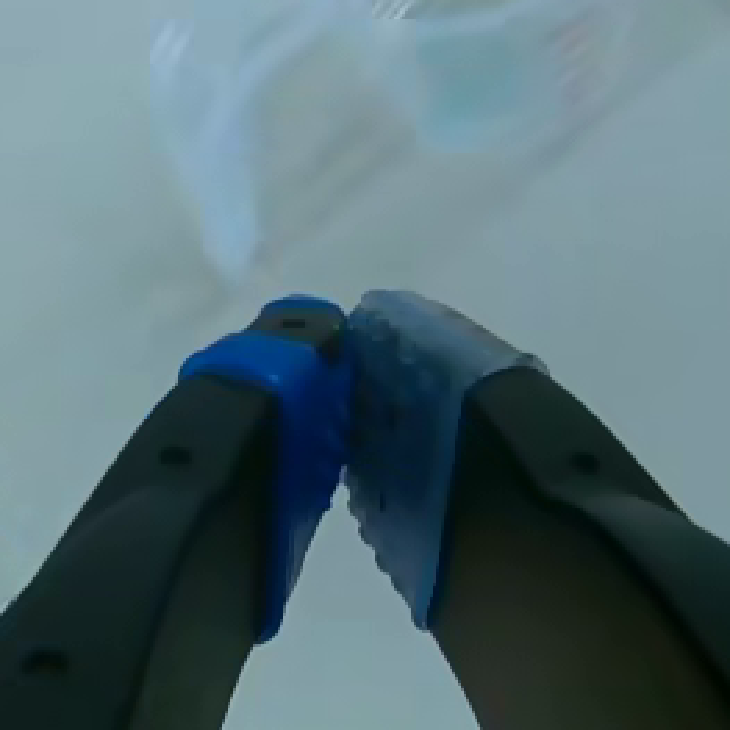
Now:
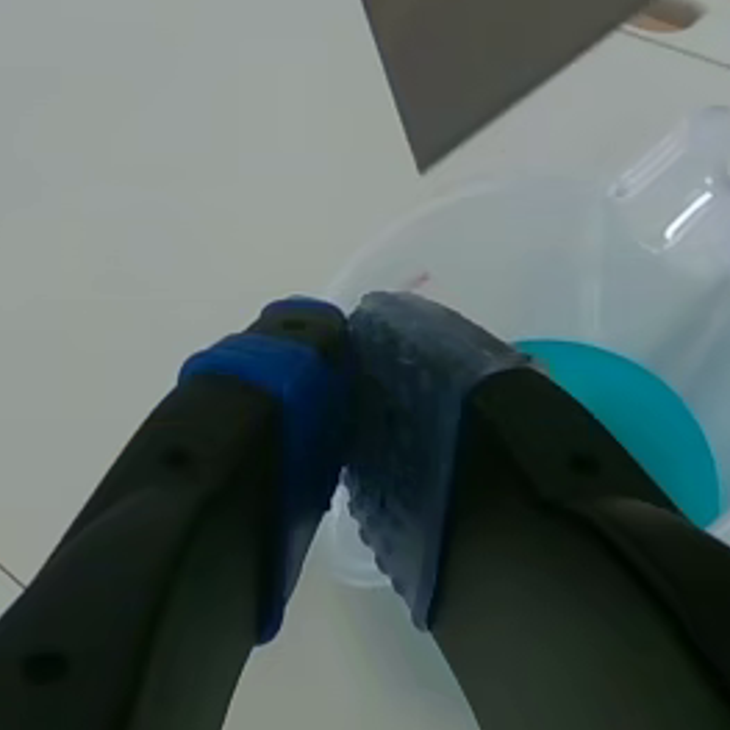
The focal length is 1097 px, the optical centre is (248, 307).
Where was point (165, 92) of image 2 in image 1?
out of view
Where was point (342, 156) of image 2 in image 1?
out of view
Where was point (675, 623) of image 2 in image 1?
on the gripper
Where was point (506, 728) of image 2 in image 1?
on the gripper
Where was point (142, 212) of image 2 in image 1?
out of view
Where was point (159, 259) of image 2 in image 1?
out of view
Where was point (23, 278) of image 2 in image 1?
out of view
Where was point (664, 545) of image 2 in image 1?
on the gripper
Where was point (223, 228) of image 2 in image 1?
out of view
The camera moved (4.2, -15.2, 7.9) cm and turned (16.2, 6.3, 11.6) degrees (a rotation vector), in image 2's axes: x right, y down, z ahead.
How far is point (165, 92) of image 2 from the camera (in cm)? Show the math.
Match in image 1: out of view, so can't triangulate
Estimated depth ≈ 39.9 cm
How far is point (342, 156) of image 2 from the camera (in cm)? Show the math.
Match in image 1: out of view, so can't triangulate
Estimated depth ≈ 36.1 cm
